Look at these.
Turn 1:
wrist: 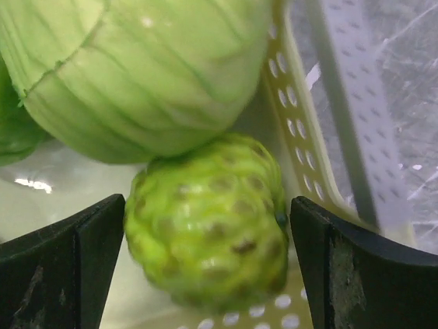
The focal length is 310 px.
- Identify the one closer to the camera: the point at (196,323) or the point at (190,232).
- The point at (190,232).
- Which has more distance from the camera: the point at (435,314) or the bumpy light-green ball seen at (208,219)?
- The bumpy light-green ball seen at (208,219).
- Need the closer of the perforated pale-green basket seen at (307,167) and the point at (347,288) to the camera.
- The point at (347,288).
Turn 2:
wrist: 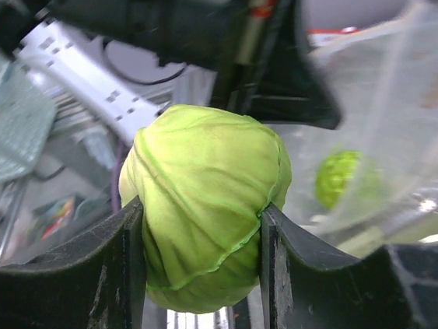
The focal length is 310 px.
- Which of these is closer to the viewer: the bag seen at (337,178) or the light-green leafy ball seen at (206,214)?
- The light-green leafy ball.
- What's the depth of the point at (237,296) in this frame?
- Roughly 0.128 metres.
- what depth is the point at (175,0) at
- Roughly 0.171 metres.
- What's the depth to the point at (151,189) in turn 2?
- Roughly 0.120 metres.
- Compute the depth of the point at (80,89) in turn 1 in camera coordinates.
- Roughly 0.083 metres.
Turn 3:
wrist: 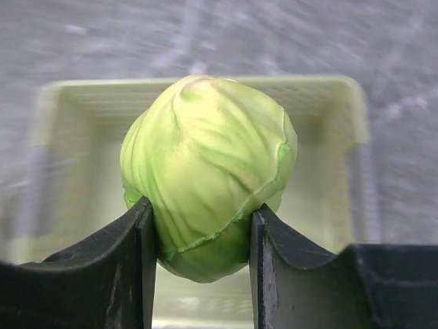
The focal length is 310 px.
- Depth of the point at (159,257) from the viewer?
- Roughly 0.131 metres.
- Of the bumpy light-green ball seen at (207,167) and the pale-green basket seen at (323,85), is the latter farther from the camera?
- Yes.
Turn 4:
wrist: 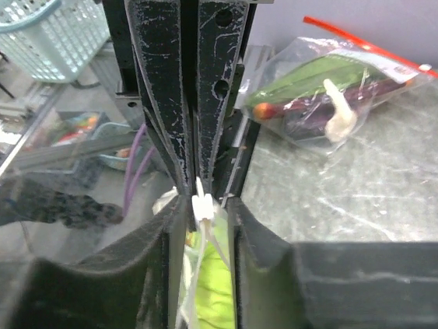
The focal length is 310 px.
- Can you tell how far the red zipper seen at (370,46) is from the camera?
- Roughly 0.553 metres.
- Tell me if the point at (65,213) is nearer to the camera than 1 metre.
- Yes.
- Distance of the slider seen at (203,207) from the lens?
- Roughly 0.162 metres.
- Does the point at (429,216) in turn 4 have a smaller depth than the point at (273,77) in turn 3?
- No.
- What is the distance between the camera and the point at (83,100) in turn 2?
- Roughly 0.407 metres.
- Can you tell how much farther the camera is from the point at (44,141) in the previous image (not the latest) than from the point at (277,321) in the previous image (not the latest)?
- Roughly 0.197 metres.
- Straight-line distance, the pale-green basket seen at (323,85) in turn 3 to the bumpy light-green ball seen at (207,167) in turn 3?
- Roughly 0.223 metres.
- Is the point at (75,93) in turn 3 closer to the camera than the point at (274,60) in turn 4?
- Yes.
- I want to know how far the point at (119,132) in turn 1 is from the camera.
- Roughly 0.092 metres.
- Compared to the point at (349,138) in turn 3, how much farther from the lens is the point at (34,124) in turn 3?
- Roughly 0.095 metres.
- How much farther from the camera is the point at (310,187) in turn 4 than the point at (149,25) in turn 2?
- 0.304 metres.
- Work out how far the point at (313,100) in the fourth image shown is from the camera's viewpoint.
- Roughly 0.475 metres.
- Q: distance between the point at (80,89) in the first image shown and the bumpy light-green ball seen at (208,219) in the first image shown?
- Roughly 0.053 metres.
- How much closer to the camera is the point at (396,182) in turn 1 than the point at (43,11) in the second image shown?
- 0.104 metres.
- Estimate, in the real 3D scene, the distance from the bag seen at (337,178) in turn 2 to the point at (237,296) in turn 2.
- Roughly 0.276 metres.
